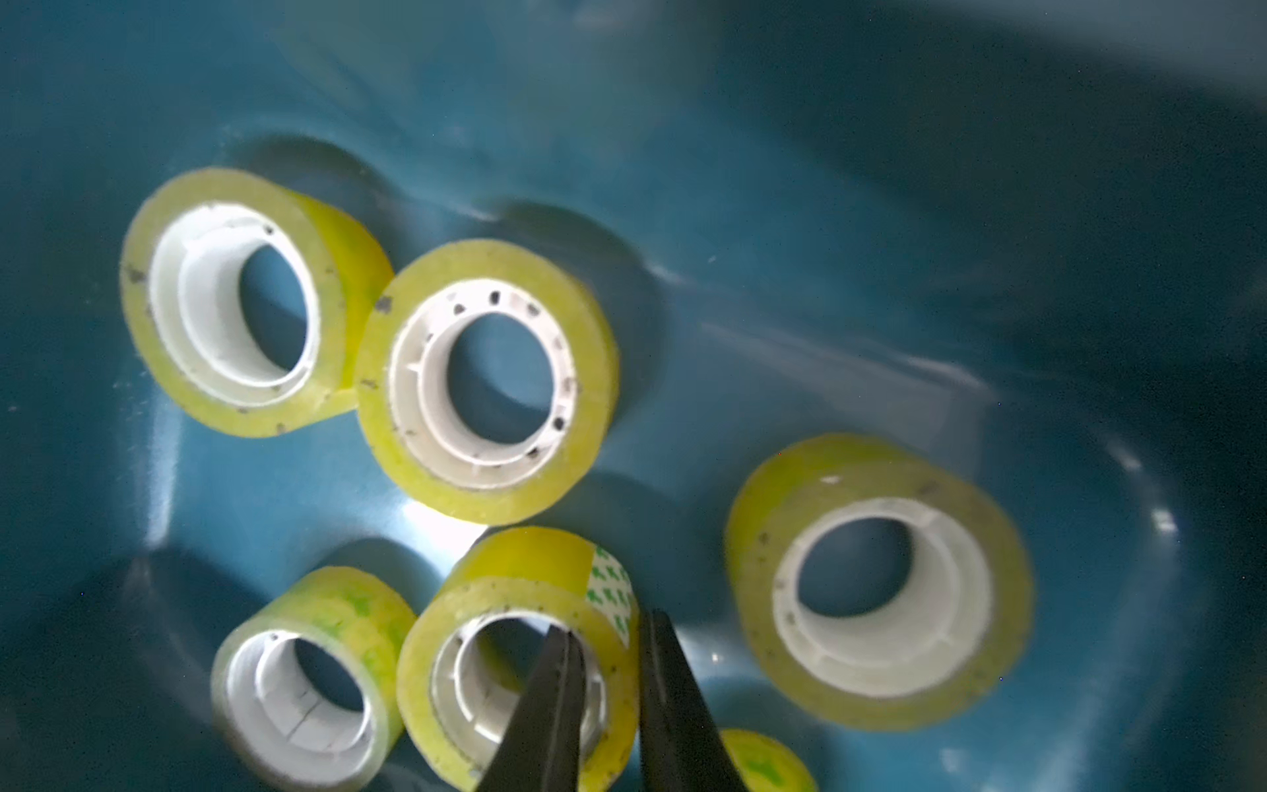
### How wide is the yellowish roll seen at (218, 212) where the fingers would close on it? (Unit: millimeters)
My estimate is 47 millimeters.

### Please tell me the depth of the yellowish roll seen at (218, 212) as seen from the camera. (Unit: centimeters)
Depth: 8.4 centimeters.

